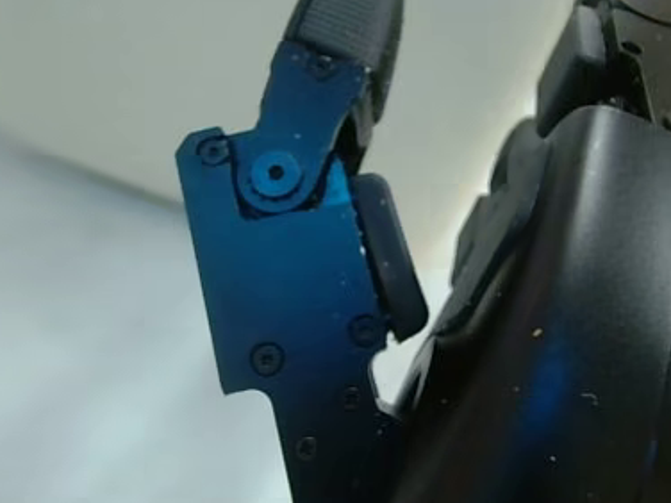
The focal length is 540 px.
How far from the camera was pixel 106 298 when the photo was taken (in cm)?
24.3

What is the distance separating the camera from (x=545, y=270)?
2.35 inches

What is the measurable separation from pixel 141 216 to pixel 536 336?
0.826ft

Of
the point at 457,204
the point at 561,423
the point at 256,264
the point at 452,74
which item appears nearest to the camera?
the point at 561,423

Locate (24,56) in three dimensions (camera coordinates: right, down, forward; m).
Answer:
(-0.131, -0.083, 0.244)

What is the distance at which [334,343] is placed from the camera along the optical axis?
7.3 cm

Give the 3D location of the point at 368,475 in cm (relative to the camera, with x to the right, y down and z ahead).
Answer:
(0.4, 2.9, 7.0)

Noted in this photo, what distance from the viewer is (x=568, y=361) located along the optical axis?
5.5 centimetres

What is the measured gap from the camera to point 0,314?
0.744ft

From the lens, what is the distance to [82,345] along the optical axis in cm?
22.7

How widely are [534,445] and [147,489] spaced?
0.584 feet

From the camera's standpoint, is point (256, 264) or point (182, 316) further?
point (182, 316)

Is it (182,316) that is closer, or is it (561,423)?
(561,423)

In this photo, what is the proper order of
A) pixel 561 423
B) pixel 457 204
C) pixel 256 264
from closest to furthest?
pixel 561 423 → pixel 256 264 → pixel 457 204

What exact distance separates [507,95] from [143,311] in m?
0.177

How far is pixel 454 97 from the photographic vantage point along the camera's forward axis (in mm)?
208

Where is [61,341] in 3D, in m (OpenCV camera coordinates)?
(-0.105, 0.035, 0.226)

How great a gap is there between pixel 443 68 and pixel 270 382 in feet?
0.534

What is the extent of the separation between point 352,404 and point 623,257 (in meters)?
0.039

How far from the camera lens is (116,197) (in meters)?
0.282

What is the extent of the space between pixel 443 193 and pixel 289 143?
0.568 feet

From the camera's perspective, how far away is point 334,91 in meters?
0.077

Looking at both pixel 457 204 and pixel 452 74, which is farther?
pixel 457 204
